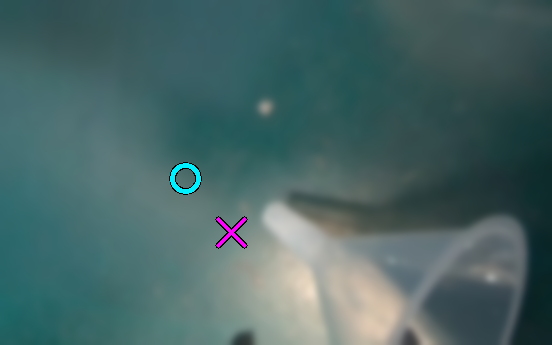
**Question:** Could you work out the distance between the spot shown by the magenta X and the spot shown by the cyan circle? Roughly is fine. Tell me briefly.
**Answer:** roughly 3 centimeters

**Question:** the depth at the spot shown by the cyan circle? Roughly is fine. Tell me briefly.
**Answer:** Estimated at 17 centimeters.

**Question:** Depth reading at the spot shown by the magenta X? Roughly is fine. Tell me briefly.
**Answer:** About 16 centimeters from the camera.

